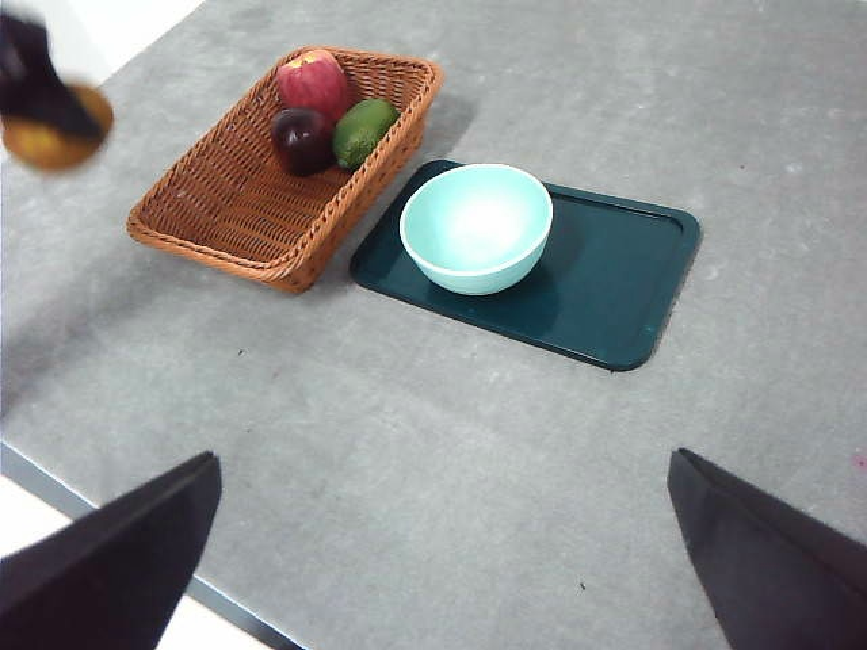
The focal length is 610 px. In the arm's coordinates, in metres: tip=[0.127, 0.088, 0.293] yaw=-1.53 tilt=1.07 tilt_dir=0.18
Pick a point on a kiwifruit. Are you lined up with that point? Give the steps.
Kiwifruit: pixel (52, 129)
Where the gripper would land if lowered straight down: below the image
Gap right in the image ≈ -0.271 m
Gap up in the image ≈ 0.283 m
Image right, in the arm's axes = (cos(yaw), sin(yaw)) = (cos(-1.53), sin(-1.53)) = (0.041, -0.999)
Image up, in the arm's axes = (-sin(yaw), cos(yaw)) = (0.999, 0.041)
Move = gap right × image right + gap up × image up = -0.271 × (0.041, -0.999) + 0.283 × (0.999, 0.041) = (0.272, 0.282) m
Goal = tip + move = (0.127, 0.088) + (0.272, 0.282) = (0.399, 0.370) m
Distance to move = √(0.272² + 0.282²) = 0.392 m
Lined up (within 0.02 m)? 0.392 ≥ 0.02, so no
